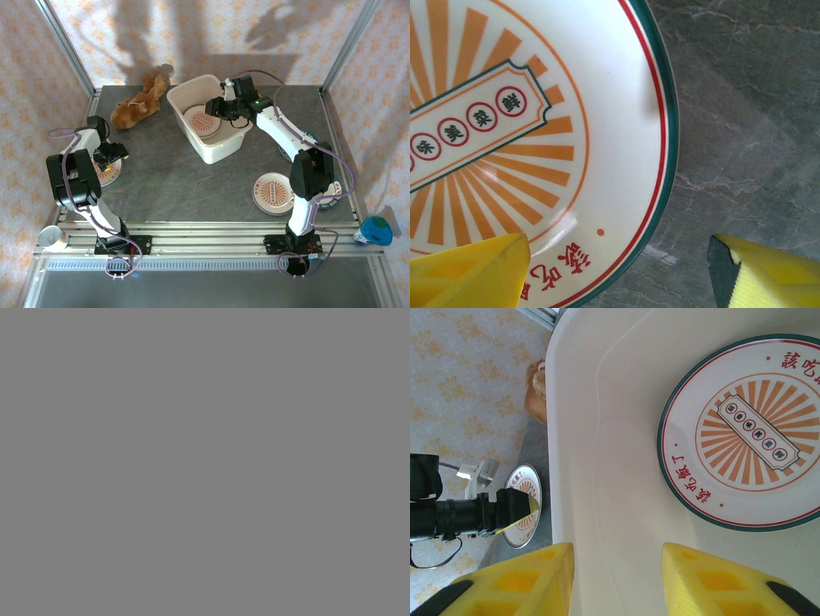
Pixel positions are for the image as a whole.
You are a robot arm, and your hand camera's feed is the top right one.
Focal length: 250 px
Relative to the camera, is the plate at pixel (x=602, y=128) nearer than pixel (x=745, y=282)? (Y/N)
N
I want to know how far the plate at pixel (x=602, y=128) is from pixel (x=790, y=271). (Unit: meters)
0.074 meters
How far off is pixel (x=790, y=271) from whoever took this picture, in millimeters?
69 millimeters
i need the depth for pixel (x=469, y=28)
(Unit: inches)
3.3 inches
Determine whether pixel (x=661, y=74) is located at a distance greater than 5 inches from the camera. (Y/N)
N
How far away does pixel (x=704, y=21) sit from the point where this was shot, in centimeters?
9.5 centimeters
